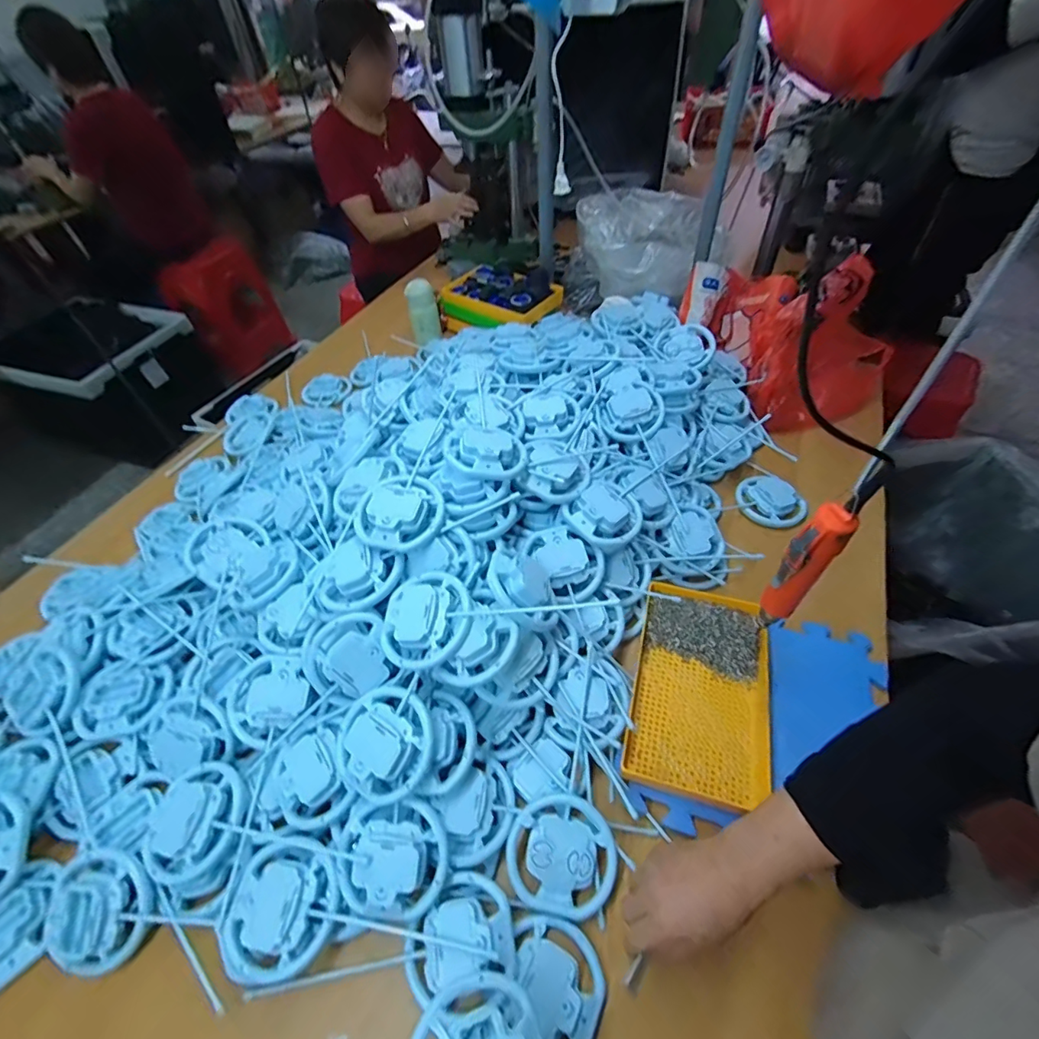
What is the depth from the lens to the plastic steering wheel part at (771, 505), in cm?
77.5
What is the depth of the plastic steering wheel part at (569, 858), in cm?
46.9
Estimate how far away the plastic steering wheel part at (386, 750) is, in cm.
47.9
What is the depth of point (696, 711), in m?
0.567
